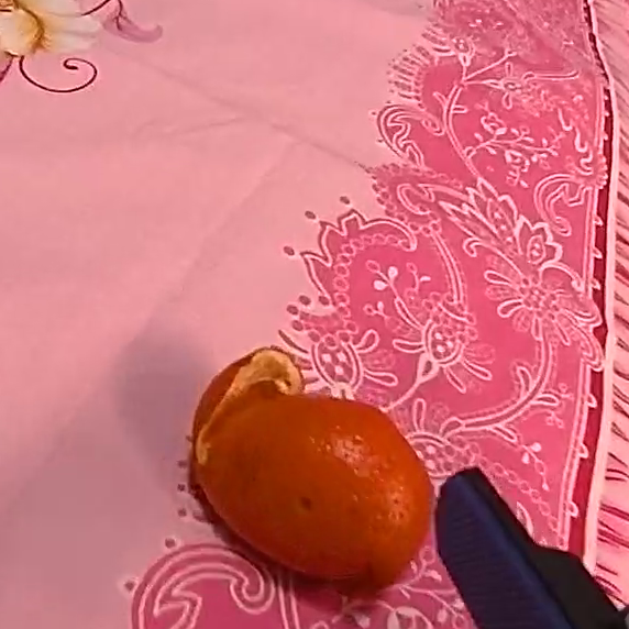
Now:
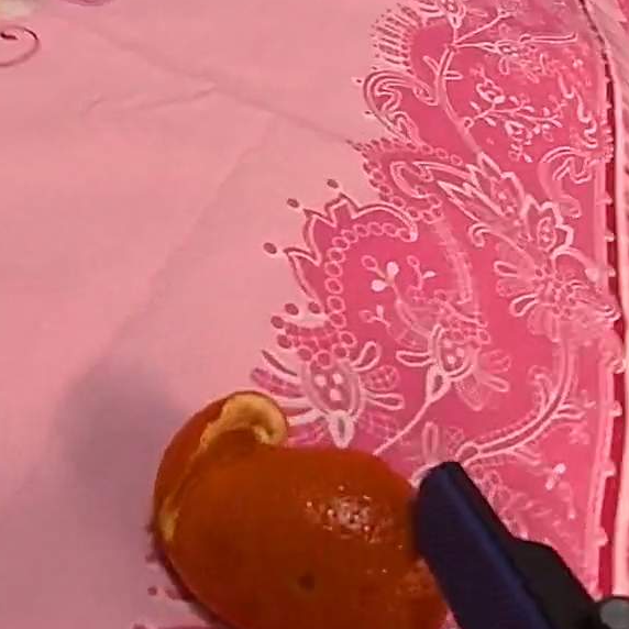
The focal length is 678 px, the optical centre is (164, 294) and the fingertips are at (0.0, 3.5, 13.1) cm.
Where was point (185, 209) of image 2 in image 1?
[216, 215]
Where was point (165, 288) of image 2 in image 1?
[199, 278]
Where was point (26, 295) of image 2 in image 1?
[82, 278]
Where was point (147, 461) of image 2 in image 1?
[186, 406]
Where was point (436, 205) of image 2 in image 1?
[435, 220]
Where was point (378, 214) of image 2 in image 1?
[383, 227]
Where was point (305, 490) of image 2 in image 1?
[310, 429]
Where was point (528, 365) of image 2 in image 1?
[511, 359]
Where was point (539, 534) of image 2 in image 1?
[515, 501]
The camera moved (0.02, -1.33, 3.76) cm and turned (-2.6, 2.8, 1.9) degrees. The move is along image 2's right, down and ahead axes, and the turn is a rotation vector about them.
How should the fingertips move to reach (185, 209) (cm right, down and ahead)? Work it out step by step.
Same point in image 1: (216, 215)
Lens distortion: small
With the camera's turn undone = (216, 215) rotated by (2.6, -2.8, -1.9) degrees = (180, 183)
Disparity in y = 183 - 209 = -26 px
Pixels from centre = 183 - 294 = -111 px
Depth = (focal length * move down - pixels from centre * move ahead) / disparity = (678 * (-1.33) - (-111) * 3.76) / (-26) = (-901.74 - (-417.36)) / (-26) = -484.38 / (-26) = 18.6 cm
Right of the camera = (x - centre x) * depth / focal length = (185 - 164) * 18.6 / 678 = 0.6 cm
Down from the camera = (y - centre y) * depth / focal length = (209 - 294) * 18.6 / 678 = -2.3 cm
Offset = (right, down, depth) - fingertips = (0.6, -2.3, 18.6) - (0.0, 3.5, 13.1) = (0.6, -5.8, 5.5) cm
If I closed now, would that point be between the fingertips? no
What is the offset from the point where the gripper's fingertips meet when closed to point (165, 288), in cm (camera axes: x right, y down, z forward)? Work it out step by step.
Same point in image 1: (199, 278)
Lens distortion: small
With the camera's turn undone = (199, 278) rotated by (2.6, -2.8, -1.9) degrees = (165, 247)
Disparity in y = 247 - 288 = -41 px
Pixels from centre = 247 - 294 = -47 px
Depth = (focal length * move down - pixels from centre * move ahead) / disparity = (678 * (-1.33) - (-47) * 3.76) / (-41) = (-901.74 - (-176.72)) / (-41) = -725.02 / (-41) = 17.7 cm
Right of the camera = (x - centre x) * depth / focal length = (165 - 164) * 17.7 / 678 = 0.0 cm
Down from the camera = (y - centre y) * depth / focal length = (288 - 294) * 17.7 / 678 = -0.2 cm
Offset = (right, down, depth) - fingertips = (0.0, -0.2, 17.7) - (0.0, 3.5, 13.1) = (0.0, -3.7, 4.6) cm
If I closed now, would that point be between the fingertips? no
